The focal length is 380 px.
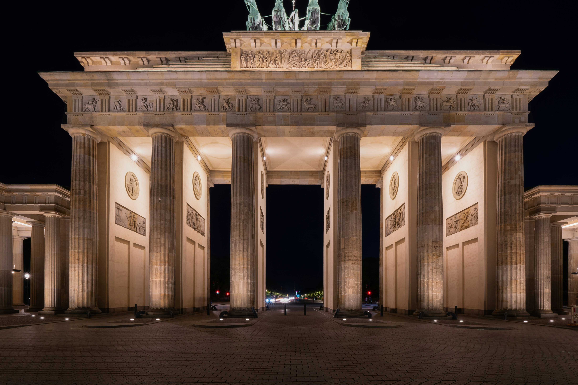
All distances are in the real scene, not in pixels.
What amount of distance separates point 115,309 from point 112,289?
134cm

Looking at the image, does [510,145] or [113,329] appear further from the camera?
[510,145]

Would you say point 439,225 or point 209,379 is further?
point 439,225

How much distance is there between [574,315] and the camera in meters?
17.5

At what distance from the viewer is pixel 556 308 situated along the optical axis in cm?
2920

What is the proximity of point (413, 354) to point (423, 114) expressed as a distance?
17040 millimetres

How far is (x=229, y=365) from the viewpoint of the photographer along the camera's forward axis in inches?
315

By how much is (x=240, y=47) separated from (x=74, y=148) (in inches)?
471

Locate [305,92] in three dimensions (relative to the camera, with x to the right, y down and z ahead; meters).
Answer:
(0.98, -6.06, 23.11)

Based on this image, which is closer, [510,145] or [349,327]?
[349,327]

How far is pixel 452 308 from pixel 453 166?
10.9 metres

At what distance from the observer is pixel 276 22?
84.9ft

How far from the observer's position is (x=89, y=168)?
23276 mm

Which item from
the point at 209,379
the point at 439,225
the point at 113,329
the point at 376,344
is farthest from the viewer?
the point at 439,225

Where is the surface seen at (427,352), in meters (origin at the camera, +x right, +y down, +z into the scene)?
(3.59, 4.15, 9.60)

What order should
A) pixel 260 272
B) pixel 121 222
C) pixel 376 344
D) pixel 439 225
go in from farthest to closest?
pixel 260 272 > pixel 121 222 > pixel 439 225 > pixel 376 344

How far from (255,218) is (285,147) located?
28.5 ft

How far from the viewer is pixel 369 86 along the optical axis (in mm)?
22786

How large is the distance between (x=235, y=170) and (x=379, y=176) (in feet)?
59.1

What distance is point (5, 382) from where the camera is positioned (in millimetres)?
6609

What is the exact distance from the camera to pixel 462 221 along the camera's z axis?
26892 millimetres

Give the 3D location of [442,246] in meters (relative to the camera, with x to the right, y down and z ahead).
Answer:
(9.02, 3.15, 21.89)

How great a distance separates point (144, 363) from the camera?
823 centimetres
